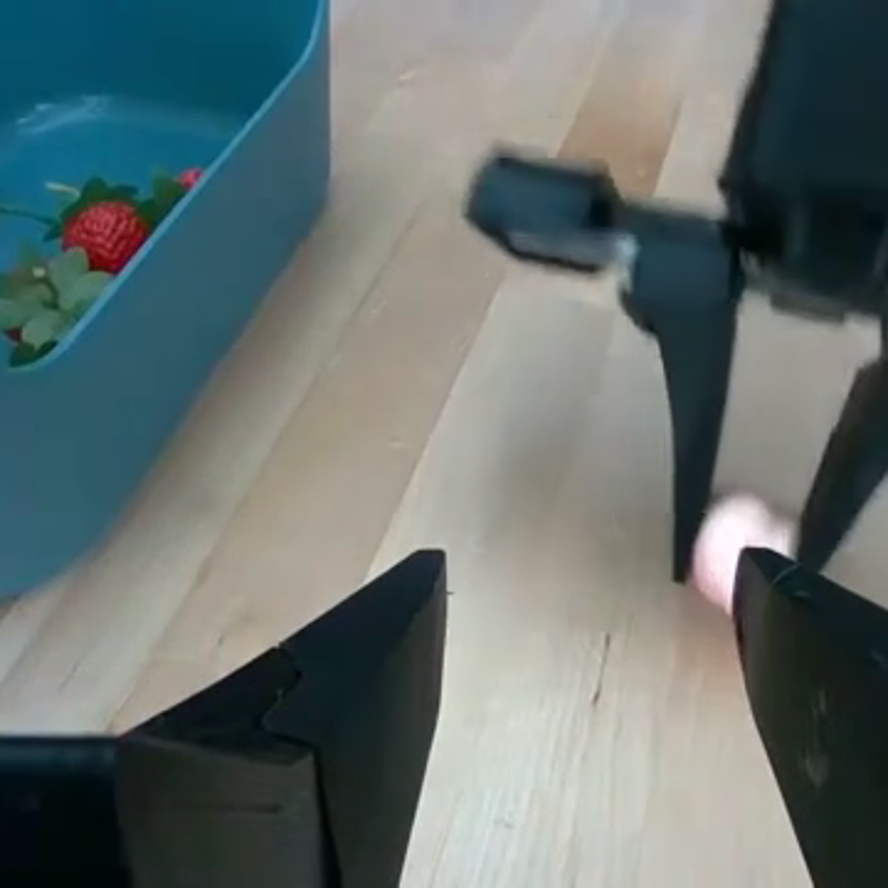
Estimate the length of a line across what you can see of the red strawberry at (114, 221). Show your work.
Real span: about 2.5 cm
Endpoints: (87, 256), (130, 202)
Span in the image = sqrt((130 - 87)^2 + (256 - 202)^2) = 69 px
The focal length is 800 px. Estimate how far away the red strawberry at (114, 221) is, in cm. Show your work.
Distance from the camera = focal length * real span / span in the image = 800 * 2.5 / 69 = 29.0 cm
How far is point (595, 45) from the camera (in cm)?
42.6
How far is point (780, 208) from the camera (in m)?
0.18
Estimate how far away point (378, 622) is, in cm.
8.2
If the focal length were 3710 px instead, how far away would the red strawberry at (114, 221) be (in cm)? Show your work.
Distance from the camera = focal length * real span / span in the image = 3710 * 2.5 / 69 = 134.4 cm
